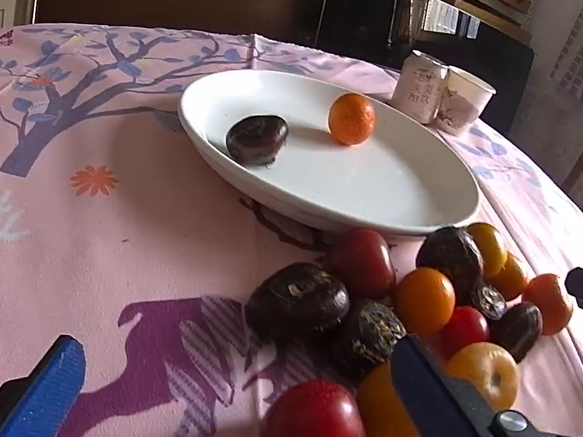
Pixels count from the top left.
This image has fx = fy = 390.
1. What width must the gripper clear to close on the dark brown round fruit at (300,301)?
Looks like 47 millimetres.
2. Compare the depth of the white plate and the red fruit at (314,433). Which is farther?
I'd go with the white plate.
